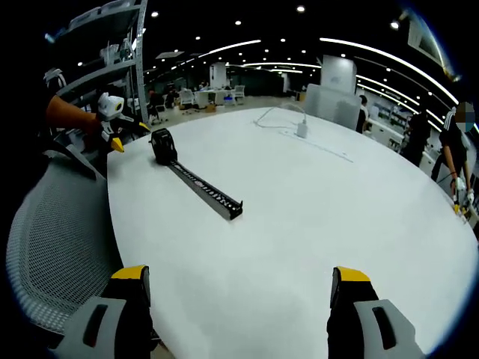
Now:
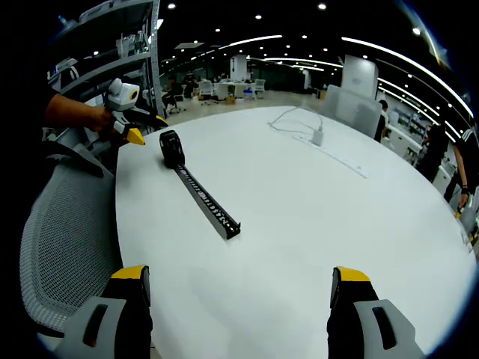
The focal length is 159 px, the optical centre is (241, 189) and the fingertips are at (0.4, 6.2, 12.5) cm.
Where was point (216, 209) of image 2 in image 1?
[215, 193]
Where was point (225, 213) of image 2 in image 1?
[225, 196]
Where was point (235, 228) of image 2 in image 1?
[238, 208]
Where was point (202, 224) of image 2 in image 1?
[202, 209]
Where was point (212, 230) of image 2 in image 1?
[213, 213]
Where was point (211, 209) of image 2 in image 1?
[210, 194]
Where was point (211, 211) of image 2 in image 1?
[210, 196]
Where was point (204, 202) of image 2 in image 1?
[202, 189]
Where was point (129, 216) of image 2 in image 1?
[124, 212]
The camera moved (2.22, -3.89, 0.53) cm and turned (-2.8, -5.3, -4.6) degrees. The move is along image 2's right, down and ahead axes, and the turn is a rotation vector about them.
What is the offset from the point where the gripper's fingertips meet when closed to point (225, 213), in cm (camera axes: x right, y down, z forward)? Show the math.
Match in image 1: (225, 196)
Lens distortion: small
With the camera's turn undone = (225, 196) rotated by (2.8, 5.3, 4.6) degrees = (240, 188)
Shift in y = 188 - 213 = -25 px
Pixels from centre = 188 - 189 = -1 px
Depth = (focal length * move down - pixels from centre * move ahead) / shift = (159 * (-3.89) - (-1) * 0.53) / (-25) = (-618.51 - (-0.53)) / (-25) = -617.98 / (-25) = 24.7 cm
Right of the camera = (x - centre x) * depth / focal length = (225 - 241) * 24.7 / 159 = -2.5 cm
Down from the camera = (y - centre y) * depth / focal length = (213 - 189) * 24.7 / 159 = 3.7 cm
From the fingertips = (right, down, depth) - fingertips = (-2.5, 3.7, 24.7) - (0.4, 6.2, 12.5) = (-2.9, -2.5, 12.2) cm
Between the fingers? no
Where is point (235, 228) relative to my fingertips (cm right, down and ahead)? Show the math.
Match in image 1: (238, 208)
Lens distortion: small
With the camera's turn undone = (238, 208) rotated by (2.8, 5.3, 4.6) degrees = (251, 200)
Shift in y = 200 - 228 = -28 px
Pixels from centre = 200 - 189 = 11 px
Depth = (focal length * move down - pixels from centre * move ahead) / shift = (159 * (-3.89) - 11 * 0.53) / (-28) = (-618.51 - 5.83) / (-28) = -624.34 / (-28) = 22.3 cm
Right of the camera = (x - centre x) * depth / focal length = (235 - 241) * 22.3 / 159 = -0.8 cm
Down from the camera = (y - centre y) * depth / focal length = (228 - 189) * 22.3 / 159 = 5.5 cm
From the fingertips = (right, down, depth) - fingertips = (-0.8, 5.5, 22.3) - (0.4, 6.2, 12.5) = (-1.2, -0.7, 9.8) cm
Between the fingers? no
